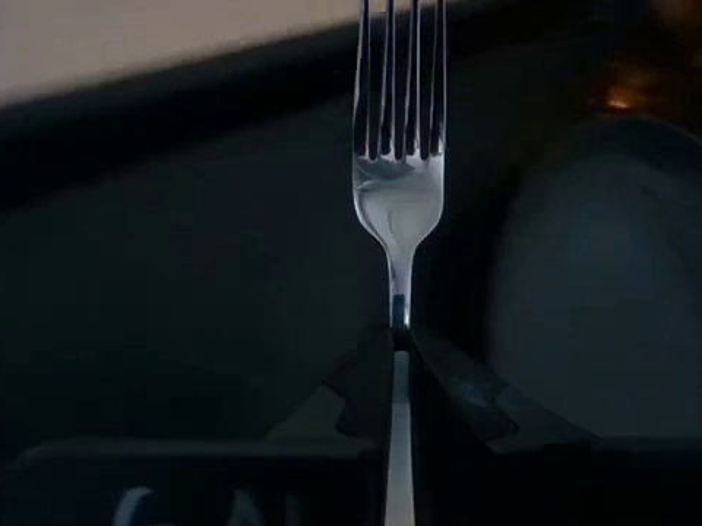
I wonder if the point at (628, 22) is further away from the camera than the point at (508, 165). Yes or no? Answer: yes
Let me know the depth of the point at (366, 347). Give it in millimetres. Answer: 91 mm
Going by depth from the camera, is the point at (683, 219) the nearer one relative to the point at (530, 254)? Yes or no? Answer: no
What distance separates the point at (255, 35) from the camera (millimetres)? Answer: 180 mm
Give me the direct distance from the point at (366, 347) to the point at (628, 22). Give it in millimetres. Answer: 317 mm
How much distance separates the camera from the point at (116, 374) (millimetres)? Answer: 137 mm
What is the direct line distance between the point at (508, 165) and the point at (116, 374) (millimetres)? Answer: 189 mm
